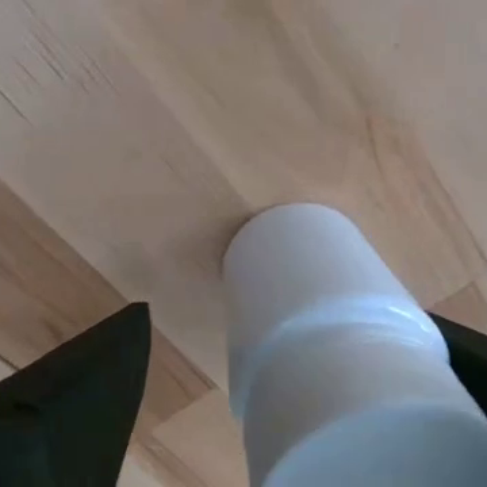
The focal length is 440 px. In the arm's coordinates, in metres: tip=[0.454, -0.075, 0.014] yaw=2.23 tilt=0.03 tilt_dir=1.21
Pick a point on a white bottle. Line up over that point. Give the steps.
White bottle: pixel (356, 407)
Where the gripper would land: (270, 288)
Error right in the picture ~ 0.004 m
Error up in the picture ~ 0.018 m (measured parallel to the ground, though from here the point appears below the landing spot)
Picture right, in the arm's axes = (cos(yaw), sin(yaw)) = (cos(2.23), sin(2.23)) = (-0.612, 0.790)
Picture up, in the arm's axes = (-sin(yaw), cos(yaw)) = (-0.790, -0.612)
Move = error right * picture right + error up * picture up = 0.004 * (-0.612, 0.790) + 0.018 * (-0.790, -0.612) = (-0.017, -0.008) m
Goal = tip + move = (0.454, -0.075) + (-0.017, -0.008) = (0.437, -0.083) m
Distance to move = sqrt((-0.017)**2 + (-0.008)**2) = 0.019 m
Lined up before moving (within 0.02 m)? 0.019 < 0.02, so yes
